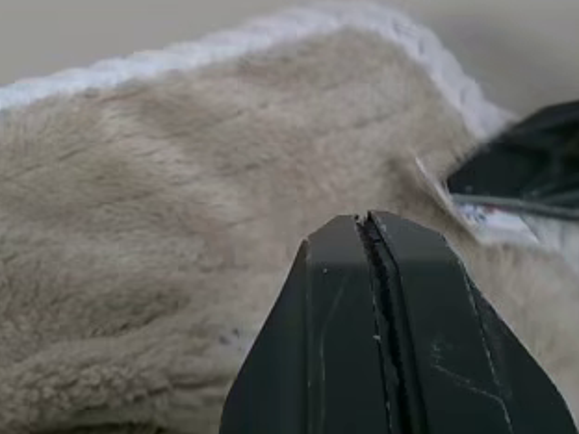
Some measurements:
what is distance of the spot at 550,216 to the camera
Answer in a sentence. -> In this image, the depth of the spot at 550,216 is roughly 16.8 centimetres.
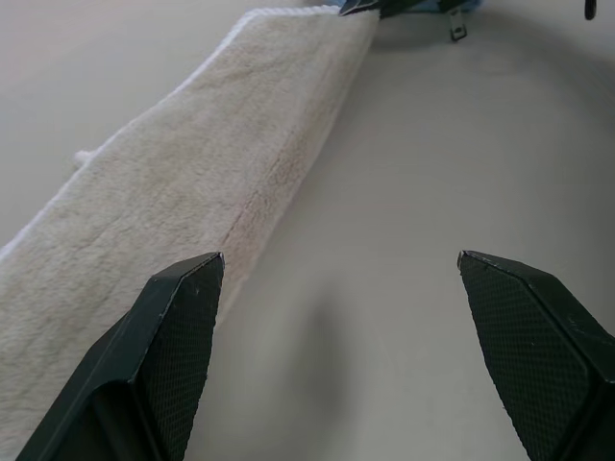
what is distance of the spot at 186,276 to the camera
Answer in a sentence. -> In this image, the depth of the spot at 186,276 is roughly 7.8 centimetres.
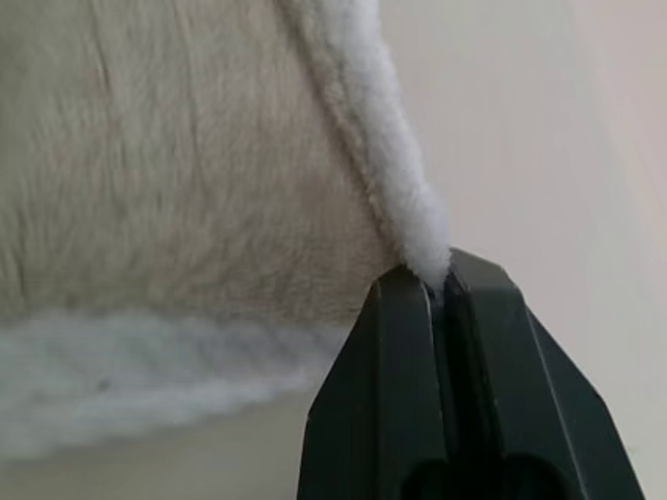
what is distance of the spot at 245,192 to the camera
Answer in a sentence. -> In this image, the depth of the spot at 245,192 is roughly 8.8 centimetres.
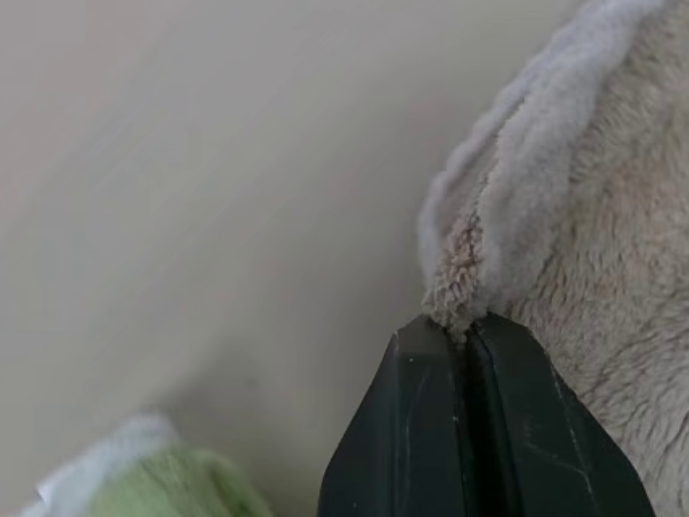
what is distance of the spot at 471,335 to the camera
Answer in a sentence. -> In this image, the depth of the spot at 471,335 is roughly 8.1 centimetres.
